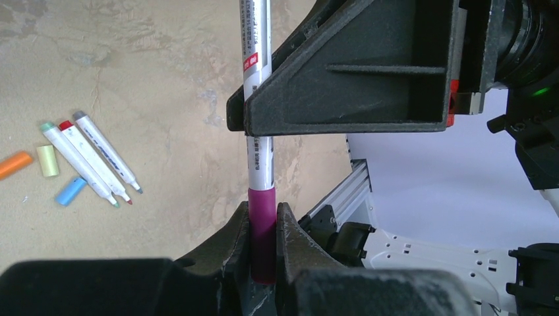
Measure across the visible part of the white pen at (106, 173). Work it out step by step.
Physical size ≈ 11.1 cm
Endpoints: (62, 122), (132, 203)
Size in the image = √((132 − 62)² + (203 − 122)²) = 107 px
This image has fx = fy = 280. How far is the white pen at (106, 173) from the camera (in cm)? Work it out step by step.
Depth = focal length × physical size ÷ size in the image = 280 × 11.1 ÷ 107 = 29.0 cm
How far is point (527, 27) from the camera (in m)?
0.14
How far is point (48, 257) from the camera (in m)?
0.28
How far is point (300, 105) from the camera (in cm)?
10.2
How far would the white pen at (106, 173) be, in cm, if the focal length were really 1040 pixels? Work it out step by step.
Depth = focal length × physical size ÷ size in the image = 1040 × 11.1 ÷ 107 = 107.9 cm
